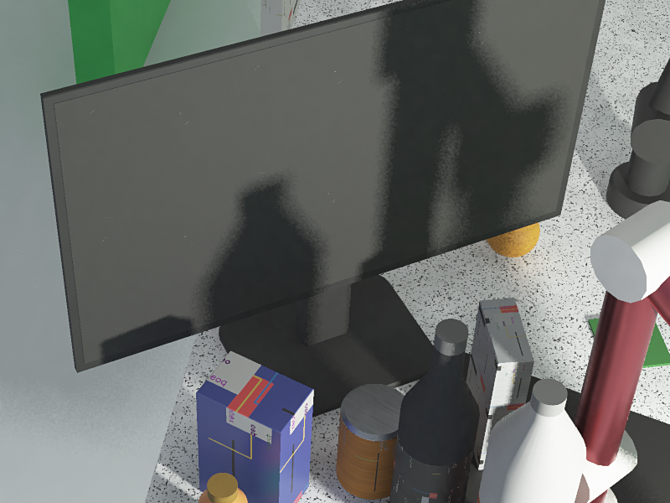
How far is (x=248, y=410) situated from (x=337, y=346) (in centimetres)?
28.4

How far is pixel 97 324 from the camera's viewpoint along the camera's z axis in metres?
1.499

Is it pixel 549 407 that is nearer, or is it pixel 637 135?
pixel 549 407

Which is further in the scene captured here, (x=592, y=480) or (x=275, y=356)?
(x=275, y=356)

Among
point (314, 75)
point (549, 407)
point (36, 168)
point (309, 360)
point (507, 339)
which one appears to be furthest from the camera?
point (36, 168)

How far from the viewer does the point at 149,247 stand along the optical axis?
1.459 metres

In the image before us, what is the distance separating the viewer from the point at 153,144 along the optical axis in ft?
4.495

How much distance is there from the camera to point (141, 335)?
154.2cm

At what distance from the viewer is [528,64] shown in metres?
1.531

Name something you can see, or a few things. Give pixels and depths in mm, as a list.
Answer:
- bottle [437,427]: 1384 mm
- box [497,367]: 1478 mm

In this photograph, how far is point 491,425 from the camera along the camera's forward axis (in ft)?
5.067

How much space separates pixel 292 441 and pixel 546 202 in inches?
17.62

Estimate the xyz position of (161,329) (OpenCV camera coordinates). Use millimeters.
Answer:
(-182, 82, 1550)

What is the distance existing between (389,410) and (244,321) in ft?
0.910

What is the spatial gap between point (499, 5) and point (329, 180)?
0.245m

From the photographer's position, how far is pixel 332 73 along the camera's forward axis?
1.412m

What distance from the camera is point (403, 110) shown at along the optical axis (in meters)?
1.492

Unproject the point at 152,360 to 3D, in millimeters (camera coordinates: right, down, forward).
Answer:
(-346, 205, 2797)
